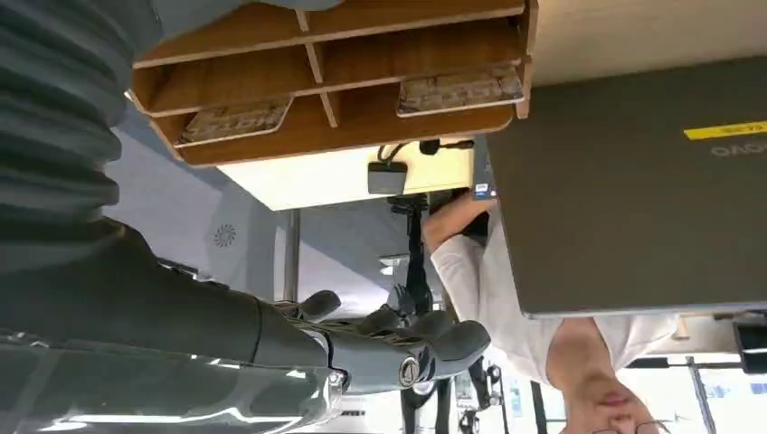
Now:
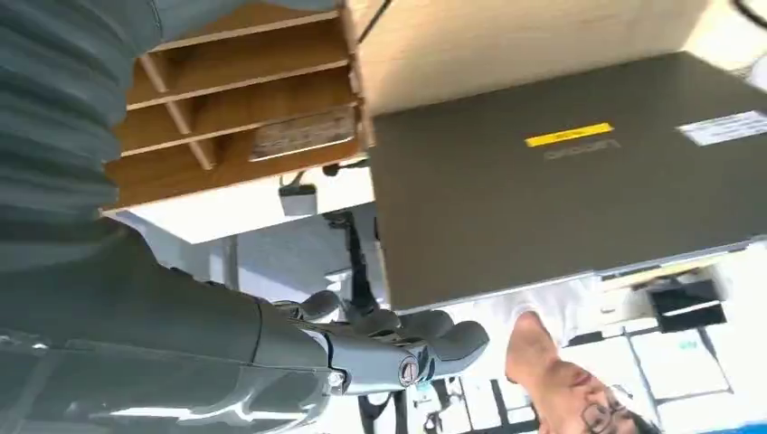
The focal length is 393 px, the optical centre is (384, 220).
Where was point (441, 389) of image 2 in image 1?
[482, 388]
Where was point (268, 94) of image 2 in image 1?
[412, 45]
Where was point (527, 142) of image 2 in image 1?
[687, 134]
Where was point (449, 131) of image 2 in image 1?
[581, 114]
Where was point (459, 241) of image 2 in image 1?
[601, 241]
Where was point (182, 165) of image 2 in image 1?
[307, 118]
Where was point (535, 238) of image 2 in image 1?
[705, 248]
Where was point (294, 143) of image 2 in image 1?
[449, 100]
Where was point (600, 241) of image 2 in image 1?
out of view
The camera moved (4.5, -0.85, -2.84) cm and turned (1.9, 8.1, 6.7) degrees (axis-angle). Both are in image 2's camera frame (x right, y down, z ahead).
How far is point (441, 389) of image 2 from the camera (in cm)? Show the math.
Match in image 1: (482, 388)
Lens distortion: small
Without the rotation = (482, 388) rotated by (-1.9, -8.1, -6.7) degrees = (445, 389)
Parallax in x = 445 - 441 = 4 px, too small to triangulate
Depth ≈ 392.9 cm
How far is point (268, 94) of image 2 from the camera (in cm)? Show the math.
Match in image 1: (412, 45)
Lens distortion: small
Without the rotation = (412, 45) rotated by (-1.9, -8.1, -6.7) degrees = (337, 61)
Parallax in x = 337 - 268 = 69 px
Pixels from centre = 337 - 384 = -47 px
Depth = (focal length × move right - pixels from centre × move ahead) / parallax = (393 × 4.5 - (-47) × (-2.84)) / 69 = (1768.5 - 133.48) / 69 = 1635.02 / 69 = 23.7 cm
